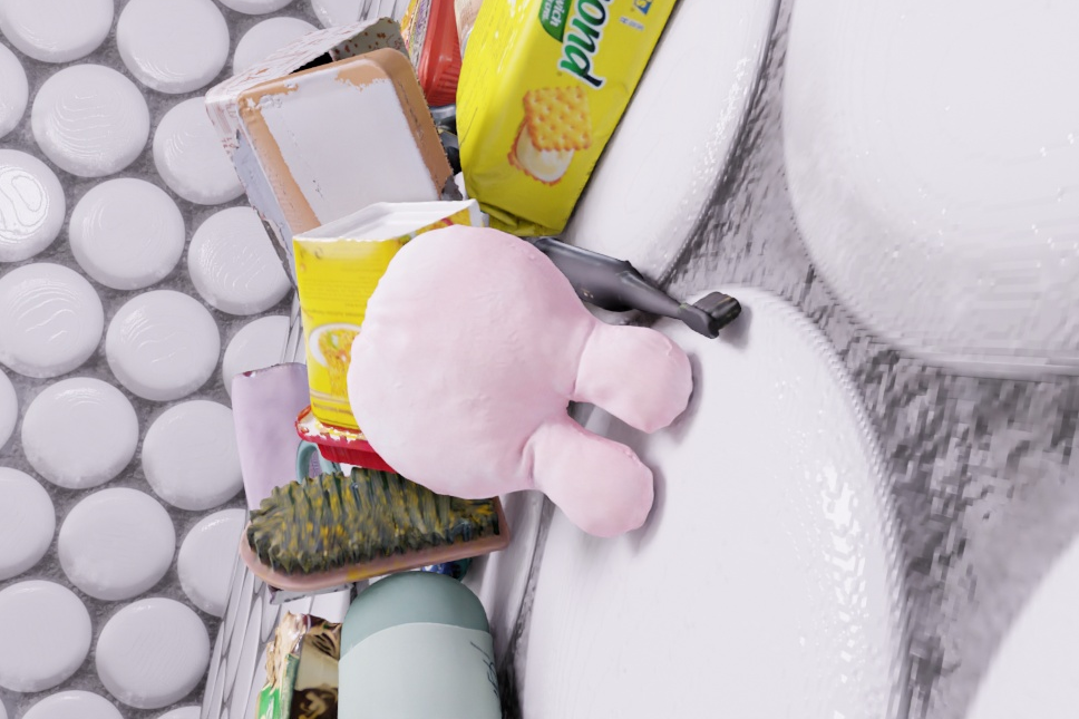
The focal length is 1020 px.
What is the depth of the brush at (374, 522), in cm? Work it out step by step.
Edge pixels: (243, 556), (497, 500)
Physical span parallel to the image plane ~ 14.5 cm
Span in the image = sqrt((497 - 243)**2 + (556 - 500)**2) = 260 px
Distance = focal length * physical span / span in the image = 1020 * 14.5 / 260 = 56.9 cm
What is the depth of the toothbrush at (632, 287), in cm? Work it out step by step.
Edge pixels: (526, 237), (740, 306)
Physical span parallel to the image plane ~ 10.3 cm
Span in the image = sqrt((740 - 526)**2 + (306 - 237)**2) = 225 px
Distance = focal length * physical span / span in the image = 1020 * 10.3 / 225 = 46.7 cm
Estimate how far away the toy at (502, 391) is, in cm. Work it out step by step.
Edge pixels: (370, 297), (685, 410)
Physical span parallel to the image plane ~ 14.5 cm
Span in the image = sqrt((685 - 370)**2 + (410 - 297)**2) = 335 px
Distance = focal length * physical span / span in the image = 1020 * 14.5 / 335 = 44.1 cm
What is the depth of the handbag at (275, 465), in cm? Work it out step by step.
Edge pixels: (266, 366), (298, 598)
Physical span parallel to the image plane ~ 21.6 cm
Span in the image = sqrt((298 - 266)**2 + (598 - 366)**2) = 234 px
Distance = focal length * physical span / span in the image = 1020 * 21.6 / 234 = 94.2 cm
